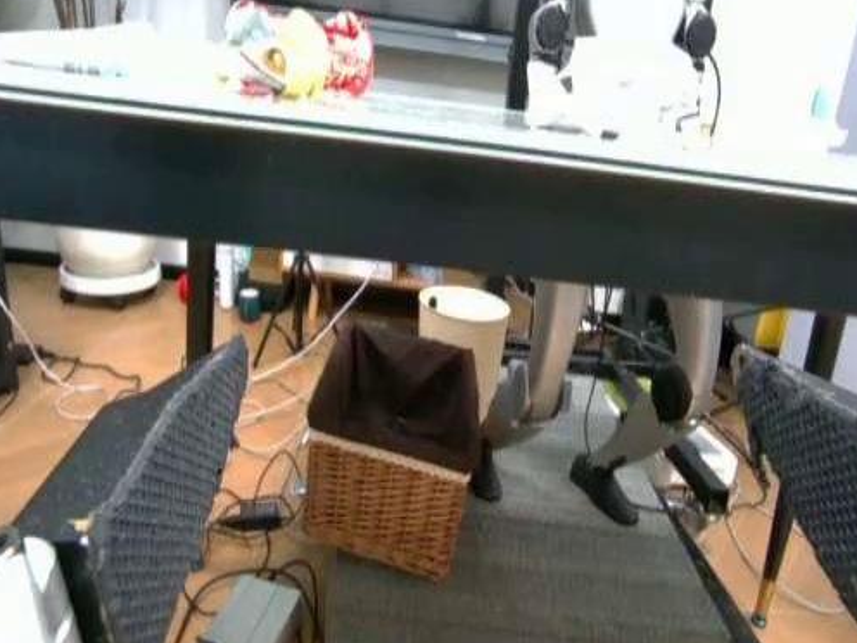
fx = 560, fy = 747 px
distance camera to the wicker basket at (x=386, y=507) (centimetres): 103.8
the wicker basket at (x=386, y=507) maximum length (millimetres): 282
